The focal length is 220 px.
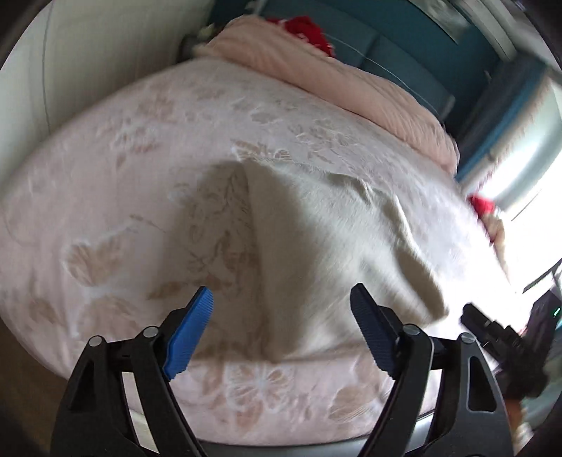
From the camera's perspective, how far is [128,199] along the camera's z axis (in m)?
0.213

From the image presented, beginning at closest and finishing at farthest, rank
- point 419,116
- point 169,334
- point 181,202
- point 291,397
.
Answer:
point 169,334
point 291,397
point 181,202
point 419,116

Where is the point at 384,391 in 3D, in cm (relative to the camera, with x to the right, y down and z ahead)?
(13.3, 20.6, 19.4)

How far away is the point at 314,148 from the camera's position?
472mm

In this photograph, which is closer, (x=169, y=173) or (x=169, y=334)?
(x=169, y=334)

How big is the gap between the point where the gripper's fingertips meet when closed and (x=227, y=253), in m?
0.115

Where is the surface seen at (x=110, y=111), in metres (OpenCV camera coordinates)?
(-0.336, -0.232, 0.283)

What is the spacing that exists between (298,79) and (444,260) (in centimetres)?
86.0

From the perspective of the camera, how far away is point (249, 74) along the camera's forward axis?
2.208ft

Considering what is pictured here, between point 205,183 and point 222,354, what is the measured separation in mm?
212

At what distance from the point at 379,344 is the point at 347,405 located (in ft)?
0.591

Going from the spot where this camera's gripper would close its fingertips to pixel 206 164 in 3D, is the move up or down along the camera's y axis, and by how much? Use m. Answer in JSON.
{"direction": "up", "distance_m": 0.131}

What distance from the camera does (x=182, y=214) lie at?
23.5 cm

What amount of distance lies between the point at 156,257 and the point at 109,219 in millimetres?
78

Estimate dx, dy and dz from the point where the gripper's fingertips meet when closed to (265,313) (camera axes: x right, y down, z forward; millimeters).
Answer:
(-15, 49, 76)

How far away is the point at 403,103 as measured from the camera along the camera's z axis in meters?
1.054

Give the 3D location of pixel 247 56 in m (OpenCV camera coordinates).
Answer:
(-0.138, -0.729, 0.692)

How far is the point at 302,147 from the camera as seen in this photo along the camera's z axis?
45.2 centimetres

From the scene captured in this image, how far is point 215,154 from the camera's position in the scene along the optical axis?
1.051ft

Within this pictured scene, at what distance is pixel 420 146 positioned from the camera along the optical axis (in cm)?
106.5

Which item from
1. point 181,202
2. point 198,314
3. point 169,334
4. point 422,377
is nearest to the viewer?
point 422,377

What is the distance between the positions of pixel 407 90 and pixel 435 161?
29.73 inches

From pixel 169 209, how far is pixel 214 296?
0.116 meters

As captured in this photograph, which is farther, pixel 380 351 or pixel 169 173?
pixel 169 173

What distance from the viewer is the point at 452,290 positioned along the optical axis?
37.7cm

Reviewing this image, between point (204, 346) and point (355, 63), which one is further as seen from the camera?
point (355, 63)

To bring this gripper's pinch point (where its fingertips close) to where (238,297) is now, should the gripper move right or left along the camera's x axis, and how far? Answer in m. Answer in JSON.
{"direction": "left", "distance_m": 0.041}
